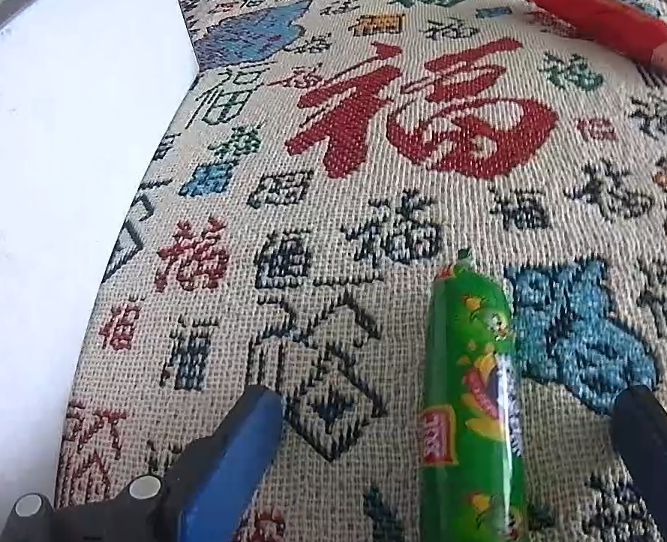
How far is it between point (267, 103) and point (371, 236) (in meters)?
0.111

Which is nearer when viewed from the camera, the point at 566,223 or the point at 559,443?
the point at 559,443

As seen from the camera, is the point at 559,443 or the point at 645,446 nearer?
the point at 645,446

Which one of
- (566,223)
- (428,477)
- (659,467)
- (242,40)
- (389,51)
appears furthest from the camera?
(242,40)

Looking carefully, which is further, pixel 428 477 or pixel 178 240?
pixel 178 240

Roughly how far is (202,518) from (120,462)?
0.069 metres

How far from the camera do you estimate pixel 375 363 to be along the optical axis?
128 millimetres

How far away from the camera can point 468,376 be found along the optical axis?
0.097 metres

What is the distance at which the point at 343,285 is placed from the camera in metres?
0.146

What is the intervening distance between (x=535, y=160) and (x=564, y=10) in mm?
134

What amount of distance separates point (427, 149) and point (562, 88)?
3.22 inches

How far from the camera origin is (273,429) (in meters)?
0.111

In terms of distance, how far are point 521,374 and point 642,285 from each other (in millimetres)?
52

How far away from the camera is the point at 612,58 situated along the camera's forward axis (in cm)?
20.4

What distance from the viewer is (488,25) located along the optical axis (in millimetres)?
240

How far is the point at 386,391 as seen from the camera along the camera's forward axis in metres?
0.122

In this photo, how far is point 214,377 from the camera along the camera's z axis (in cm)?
13.6

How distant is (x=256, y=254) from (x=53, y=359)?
84mm

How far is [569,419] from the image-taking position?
0.104m

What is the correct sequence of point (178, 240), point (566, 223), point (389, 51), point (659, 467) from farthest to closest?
point (389, 51)
point (178, 240)
point (566, 223)
point (659, 467)

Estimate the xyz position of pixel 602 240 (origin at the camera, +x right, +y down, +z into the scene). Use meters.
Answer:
(0.087, -0.010, 0.133)

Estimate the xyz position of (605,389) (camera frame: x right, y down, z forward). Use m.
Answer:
(0.072, 0.033, 0.106)

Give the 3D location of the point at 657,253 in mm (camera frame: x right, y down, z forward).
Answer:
(106, -6, 126)
